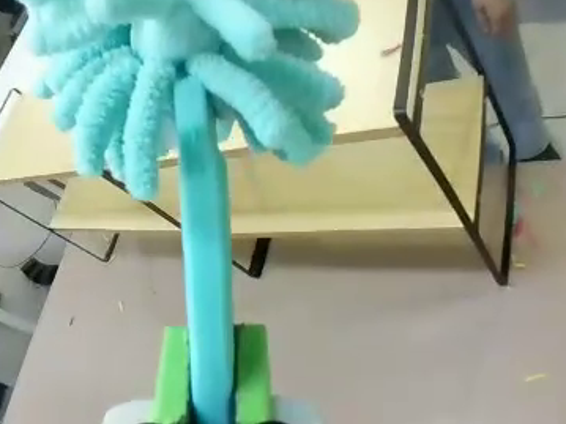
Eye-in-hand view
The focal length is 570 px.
Could you check which is nearer to the camera, point (57, 241) or point (558, 70)?
point (558, 70)
Judging from the image, how far is point (558, 70) from point (382, 122) (m)? Leave out the unit.
1.6
Can you tell if point (33, 226) is more than 2m away from the camera?
yes
